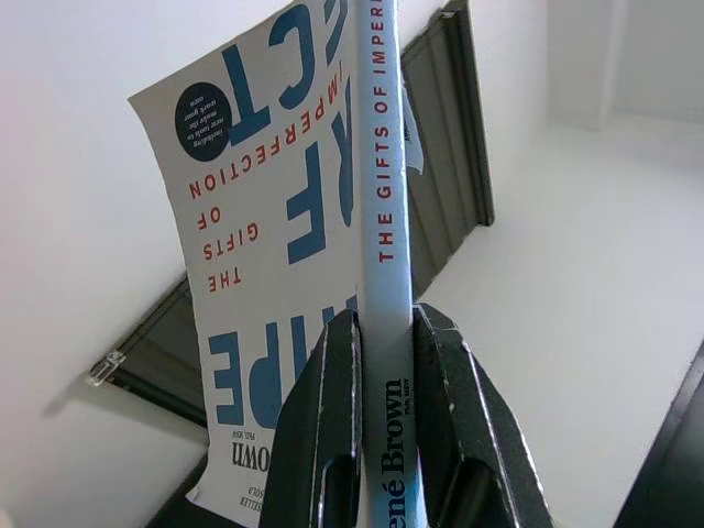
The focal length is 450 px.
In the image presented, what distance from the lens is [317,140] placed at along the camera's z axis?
0.152 metres

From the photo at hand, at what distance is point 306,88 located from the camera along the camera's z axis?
0.507 ft

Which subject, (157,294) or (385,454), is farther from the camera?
(157,294)

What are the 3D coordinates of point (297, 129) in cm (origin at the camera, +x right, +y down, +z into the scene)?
(-1.9, -4.7, 16.0)

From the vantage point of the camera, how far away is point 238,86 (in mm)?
176

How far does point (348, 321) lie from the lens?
0.090m

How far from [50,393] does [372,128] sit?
0.944 metres

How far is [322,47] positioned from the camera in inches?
5.65

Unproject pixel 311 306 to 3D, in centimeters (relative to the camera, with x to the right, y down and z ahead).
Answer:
(-1.4, 1.5, 15.1)

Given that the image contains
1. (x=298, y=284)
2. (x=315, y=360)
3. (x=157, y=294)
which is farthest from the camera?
(x=157, y=294)

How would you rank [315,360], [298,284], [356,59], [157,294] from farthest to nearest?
1. [157,294]
2. [298,284]
3. [356,59]
4. [315,360]

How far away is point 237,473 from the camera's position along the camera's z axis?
0.600 ft

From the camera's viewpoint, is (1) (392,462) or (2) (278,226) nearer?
(1) (392,462)

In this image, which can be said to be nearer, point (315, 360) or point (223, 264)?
point (315, 360)

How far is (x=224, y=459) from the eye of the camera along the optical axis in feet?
0.622

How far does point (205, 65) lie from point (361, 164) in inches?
4.69

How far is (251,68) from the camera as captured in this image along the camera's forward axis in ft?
0.560

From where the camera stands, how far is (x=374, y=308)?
0.092 metres

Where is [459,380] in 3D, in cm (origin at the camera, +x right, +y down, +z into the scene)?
(1.8, 2.0, 7.5)

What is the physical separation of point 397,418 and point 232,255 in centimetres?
12.7

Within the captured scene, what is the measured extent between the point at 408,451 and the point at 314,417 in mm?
25

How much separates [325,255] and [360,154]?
0.177ft

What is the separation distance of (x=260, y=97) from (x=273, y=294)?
0.075 meters
